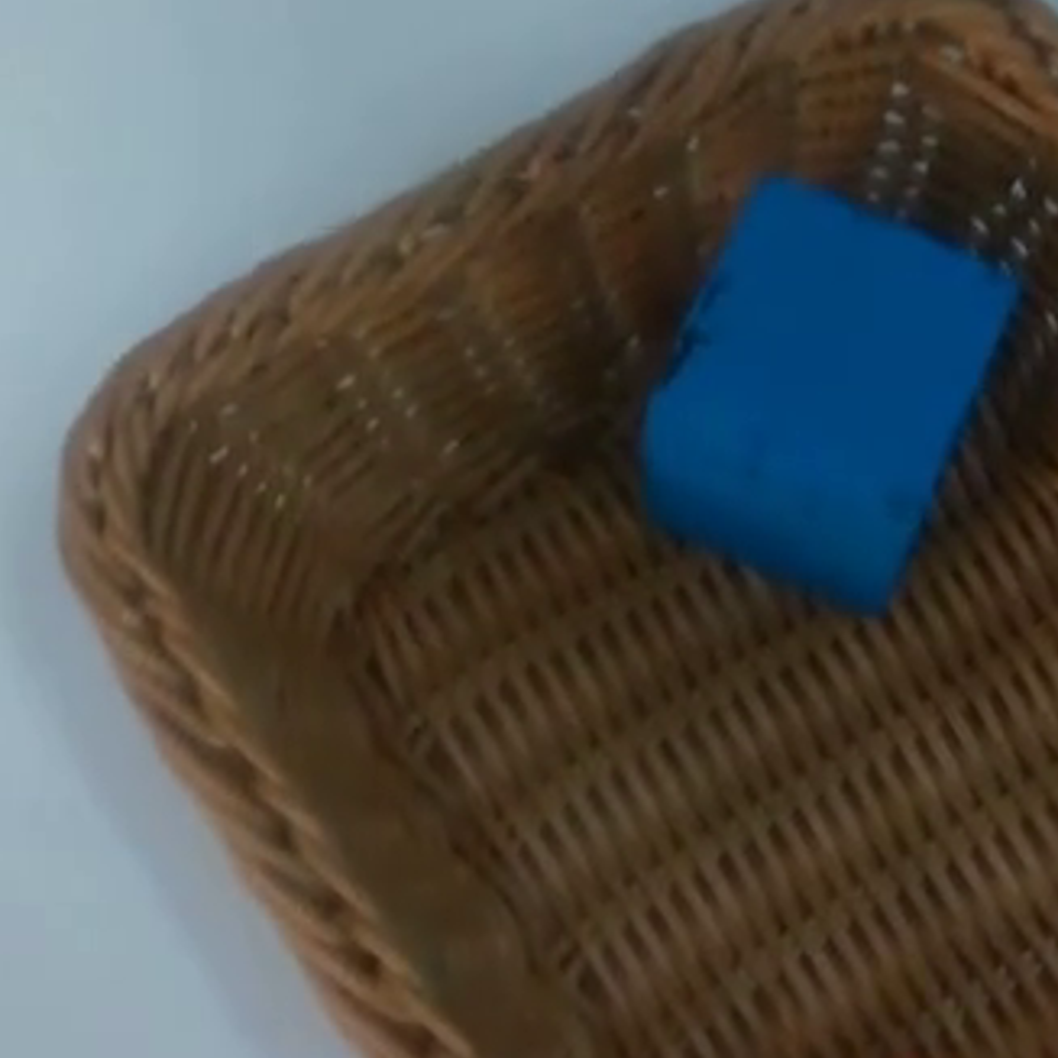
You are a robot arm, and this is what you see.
From the lens, the blue cube at (813, 399) is about 33.0 cm away.
To grasp the blue cube at (813, 399), the gripper must open about 4.9 cm.
